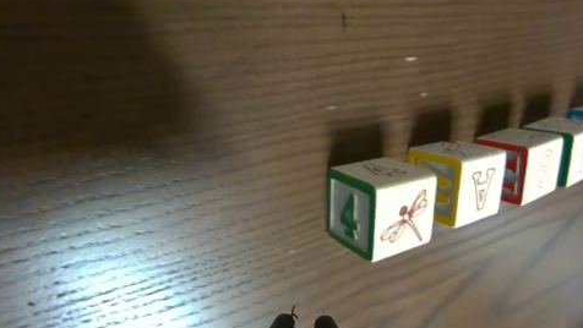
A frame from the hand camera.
Question: What depth does the camera see the small whitish printed cube at (381, 189) at?
1. 5 inches 2. 11 inches
Answer: 1.

